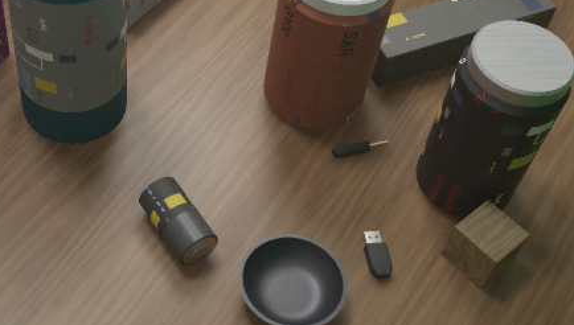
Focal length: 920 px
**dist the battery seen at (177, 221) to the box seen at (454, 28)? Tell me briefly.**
Best guess: 316mm.

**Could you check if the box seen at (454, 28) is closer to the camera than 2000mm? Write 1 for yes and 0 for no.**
1

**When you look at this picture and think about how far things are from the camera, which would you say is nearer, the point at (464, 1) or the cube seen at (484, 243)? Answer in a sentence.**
The cube seen at (484, 243) is closer.

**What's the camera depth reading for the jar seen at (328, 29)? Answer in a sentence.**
It's 680mm away.

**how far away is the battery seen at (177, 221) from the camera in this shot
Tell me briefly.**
Close to 667mm.

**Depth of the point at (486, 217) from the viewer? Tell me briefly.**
About 699mm from the camera.

